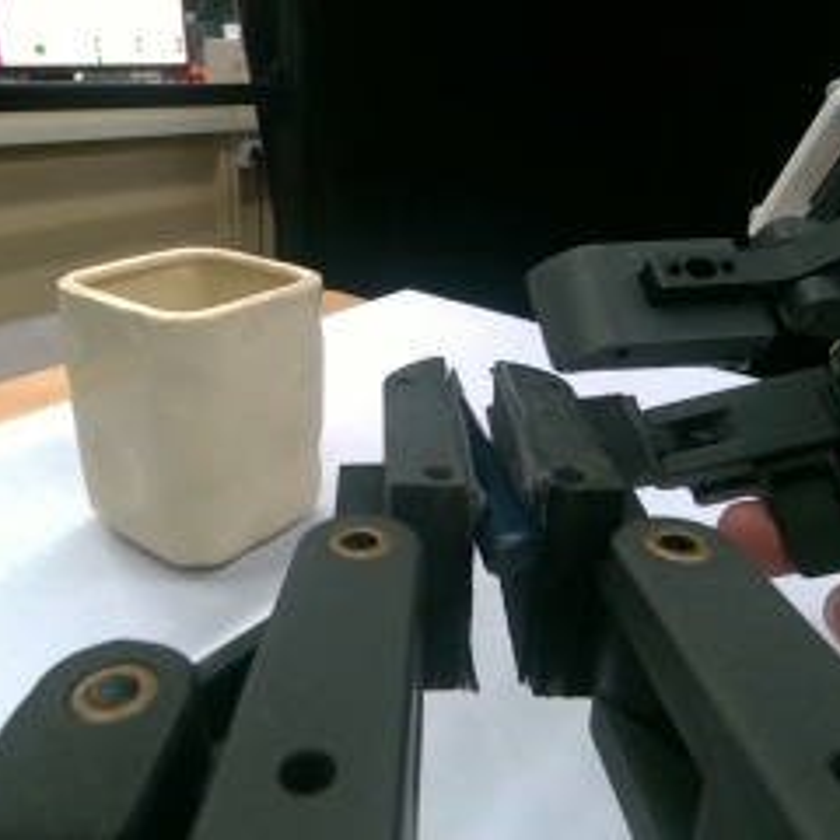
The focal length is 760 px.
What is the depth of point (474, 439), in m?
0.10
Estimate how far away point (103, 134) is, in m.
1.60
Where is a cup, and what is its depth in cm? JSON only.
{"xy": [190, 327], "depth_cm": 25.5}
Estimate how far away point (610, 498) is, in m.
0.08
